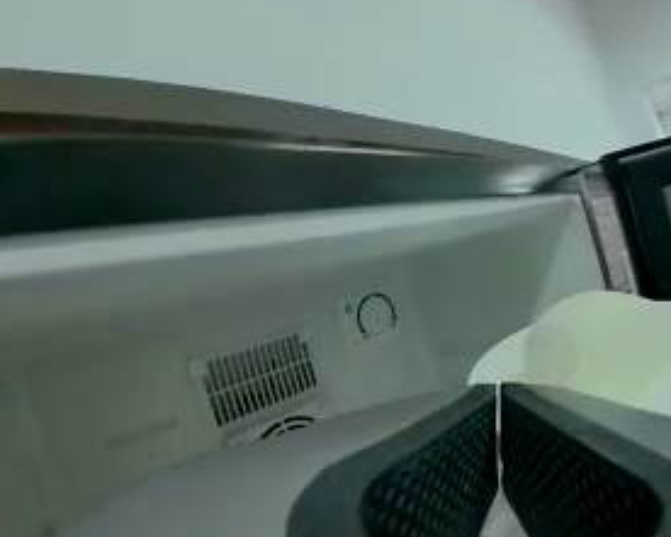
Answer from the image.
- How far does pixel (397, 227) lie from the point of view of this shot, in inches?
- Roughly 5.2 inches.
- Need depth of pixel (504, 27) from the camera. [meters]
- Somewhere near 0.909 meters.
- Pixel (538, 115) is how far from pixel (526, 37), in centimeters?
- Looks like 36.1 centimeters.
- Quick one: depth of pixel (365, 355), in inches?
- Roughly 14.0 inches from the viewpoint.
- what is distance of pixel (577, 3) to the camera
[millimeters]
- Approximately 1789 millimeters.
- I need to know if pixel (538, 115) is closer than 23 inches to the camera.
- No
